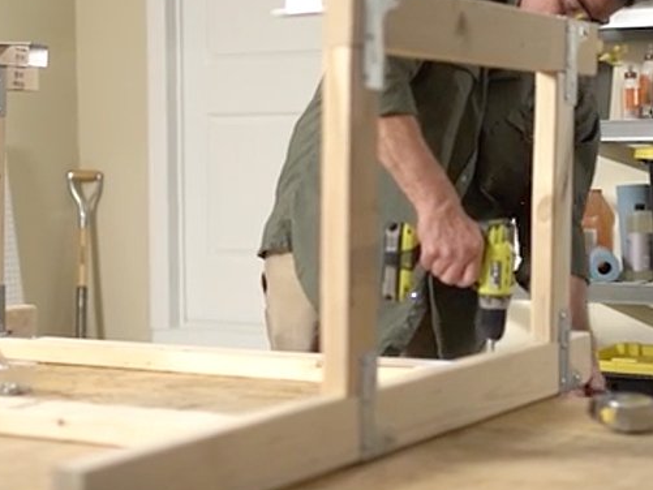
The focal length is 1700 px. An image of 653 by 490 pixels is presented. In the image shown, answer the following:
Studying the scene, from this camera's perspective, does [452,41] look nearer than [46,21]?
Yes

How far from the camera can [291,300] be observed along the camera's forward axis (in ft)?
11.5

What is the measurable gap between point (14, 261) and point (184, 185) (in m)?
0.70

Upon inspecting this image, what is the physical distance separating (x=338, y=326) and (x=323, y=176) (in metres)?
0.17

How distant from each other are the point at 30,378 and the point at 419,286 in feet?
3.10

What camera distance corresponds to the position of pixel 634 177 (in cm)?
522

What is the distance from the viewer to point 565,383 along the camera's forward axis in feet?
8.09

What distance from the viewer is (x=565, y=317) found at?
244cm

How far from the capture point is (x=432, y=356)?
3429 millimetres

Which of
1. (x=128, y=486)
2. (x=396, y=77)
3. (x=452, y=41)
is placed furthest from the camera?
(x=396, y=77)

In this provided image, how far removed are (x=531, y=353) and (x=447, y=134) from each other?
0.93 meters

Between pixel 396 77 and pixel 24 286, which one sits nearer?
pixel 396 77

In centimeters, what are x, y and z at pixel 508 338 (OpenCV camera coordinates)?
(54, 28, 505)

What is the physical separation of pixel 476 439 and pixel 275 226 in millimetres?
1450

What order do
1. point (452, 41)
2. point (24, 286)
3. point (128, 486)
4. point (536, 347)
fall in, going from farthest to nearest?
1. point (24, 286)
2. point (536, 347)
3. point (452, 41)
4. point (128, 486)

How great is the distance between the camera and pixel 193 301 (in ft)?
20.5

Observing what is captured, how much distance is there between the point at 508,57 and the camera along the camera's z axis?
2.18 meters

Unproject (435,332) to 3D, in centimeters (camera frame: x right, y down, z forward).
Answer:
(22, 17, 335)

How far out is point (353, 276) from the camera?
1875 millimetres

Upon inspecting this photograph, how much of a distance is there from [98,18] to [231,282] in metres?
1.12

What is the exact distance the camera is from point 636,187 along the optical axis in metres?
5.03

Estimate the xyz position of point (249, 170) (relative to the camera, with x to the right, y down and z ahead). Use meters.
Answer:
(-0.27, -0.27, 6.06)

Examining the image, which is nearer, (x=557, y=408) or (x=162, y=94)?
(x=557, y=408)
